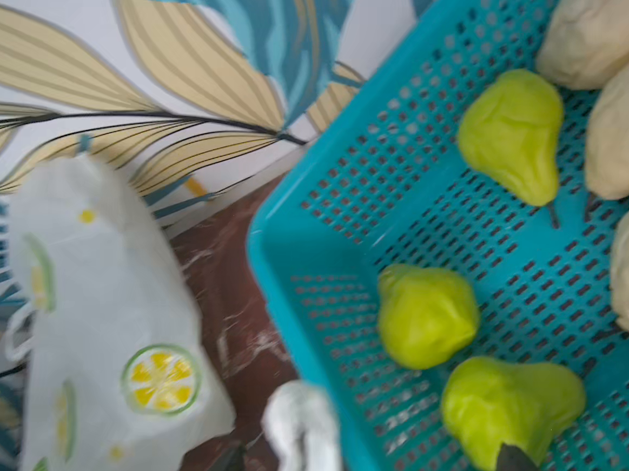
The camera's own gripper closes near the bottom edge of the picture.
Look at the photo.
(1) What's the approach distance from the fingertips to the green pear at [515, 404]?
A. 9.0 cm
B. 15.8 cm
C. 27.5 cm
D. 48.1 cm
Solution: A
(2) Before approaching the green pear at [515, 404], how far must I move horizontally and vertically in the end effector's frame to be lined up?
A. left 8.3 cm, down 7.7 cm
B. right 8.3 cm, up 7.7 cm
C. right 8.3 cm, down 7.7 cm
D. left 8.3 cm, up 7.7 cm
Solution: C
